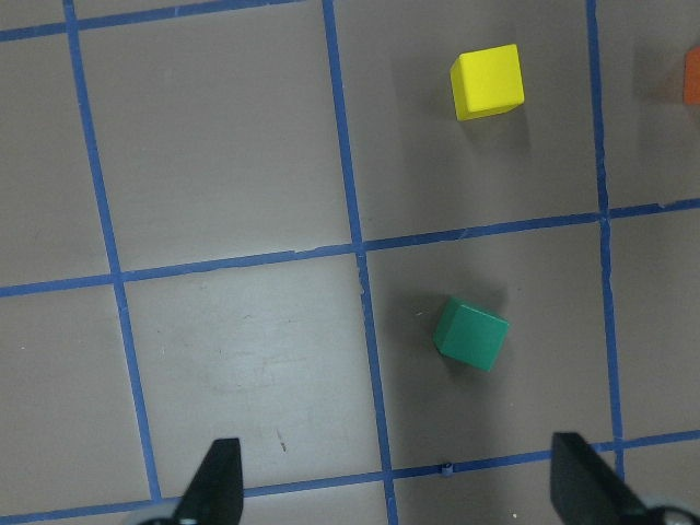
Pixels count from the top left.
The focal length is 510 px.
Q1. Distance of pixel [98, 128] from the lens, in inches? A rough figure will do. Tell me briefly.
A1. Seen from the camera, pixel [98, 128] lies at a depth of 19 in.

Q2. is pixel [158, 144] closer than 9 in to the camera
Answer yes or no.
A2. no

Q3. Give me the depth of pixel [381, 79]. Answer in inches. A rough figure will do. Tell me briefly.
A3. Relative to the camera, pixel [381, 79] sits at a depth of 19 in.

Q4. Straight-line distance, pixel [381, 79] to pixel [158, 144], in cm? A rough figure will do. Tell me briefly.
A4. Taking depth into account, pixel [381, 79] and pixel [158, 144] are 22 cm apart.

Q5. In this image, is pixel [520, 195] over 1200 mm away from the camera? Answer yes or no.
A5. no

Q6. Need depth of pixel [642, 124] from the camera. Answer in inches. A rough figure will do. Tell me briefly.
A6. Looking through the camera, pixel [642, 124] is about 19 in away.

